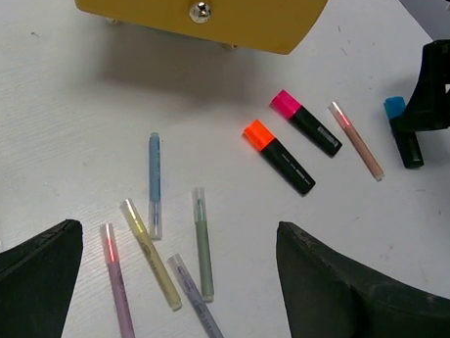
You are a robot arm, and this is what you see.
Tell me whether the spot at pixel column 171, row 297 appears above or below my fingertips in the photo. Below.
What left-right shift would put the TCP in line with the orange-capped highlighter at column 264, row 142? 3.6 inches right.
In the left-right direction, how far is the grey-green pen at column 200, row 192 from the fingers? 0.5 inches right.
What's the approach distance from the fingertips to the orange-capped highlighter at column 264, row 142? 9.7 inches.
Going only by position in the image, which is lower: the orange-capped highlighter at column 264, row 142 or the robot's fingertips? The robot's fingertips.
